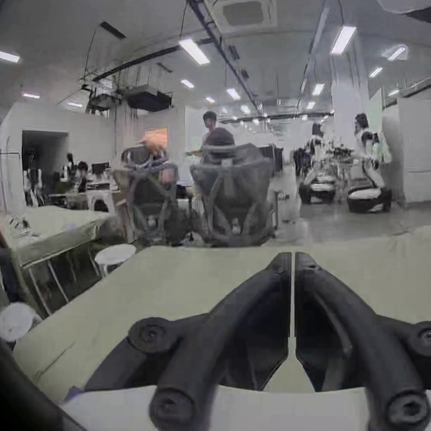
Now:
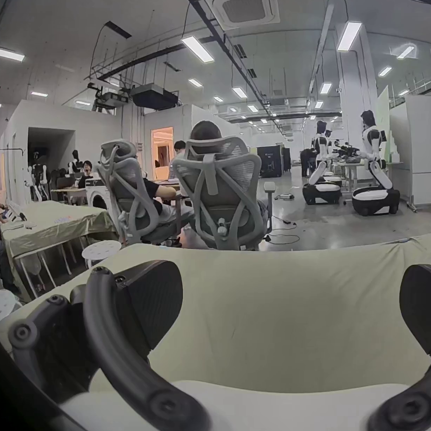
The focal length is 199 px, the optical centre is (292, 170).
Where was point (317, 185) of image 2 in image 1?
[312, 185]
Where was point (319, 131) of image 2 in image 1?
[314, 132]
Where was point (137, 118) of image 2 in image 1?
[131, 119]
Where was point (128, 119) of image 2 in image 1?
[122, 121]
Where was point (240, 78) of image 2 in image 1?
[234, 79]
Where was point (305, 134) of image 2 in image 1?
[296, 134]
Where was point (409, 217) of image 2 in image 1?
[401, 214]
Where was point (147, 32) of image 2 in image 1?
[142, 33]
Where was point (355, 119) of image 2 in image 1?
[348, 120]
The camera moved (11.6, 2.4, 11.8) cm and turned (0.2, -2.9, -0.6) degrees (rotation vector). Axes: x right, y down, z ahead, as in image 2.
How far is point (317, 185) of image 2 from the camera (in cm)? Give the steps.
Match in image 1: (312, 185)
Lens distortion: small
Corrected for the turn = (312, 185) rotated by (-0.2, 2.9, 0.6) degrees = (322, 186)
Shift in x = 322 - 317 = 5 px, too small to triangulate
Estimated depth: about 362.1 cm
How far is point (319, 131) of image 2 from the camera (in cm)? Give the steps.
Match in image 1: (314, 132)
Lens distortion: small
Corrected for the turn = (314, 132) rotated by (-0.2, 2.9, 0.6) degrees = (325, 133)
Shift in x = 325 - 319 = 6 px, too small to triangulate
Estimated depth: about 369.2 cm
